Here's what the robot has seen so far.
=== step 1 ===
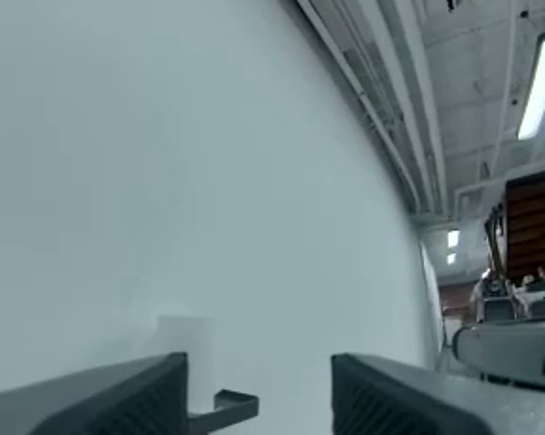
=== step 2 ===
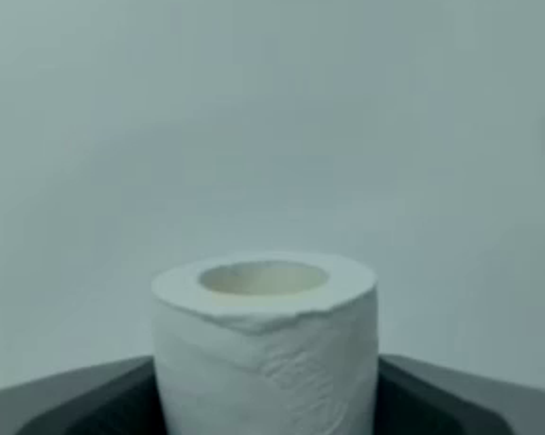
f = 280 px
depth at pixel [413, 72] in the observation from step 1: 158.0 centimetres
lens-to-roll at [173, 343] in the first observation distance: 27.3 centimetres
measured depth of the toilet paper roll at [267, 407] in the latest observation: 5.4 centimetres
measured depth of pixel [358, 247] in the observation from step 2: 19.7 centimetres
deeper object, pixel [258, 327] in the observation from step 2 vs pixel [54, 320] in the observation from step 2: Pixel [54, 320] in the observation from step 2
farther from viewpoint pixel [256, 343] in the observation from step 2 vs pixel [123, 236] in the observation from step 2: Pixel [123, 236] in the observation from step 2
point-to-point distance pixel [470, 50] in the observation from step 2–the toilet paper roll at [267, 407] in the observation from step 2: 31.4 centimetres
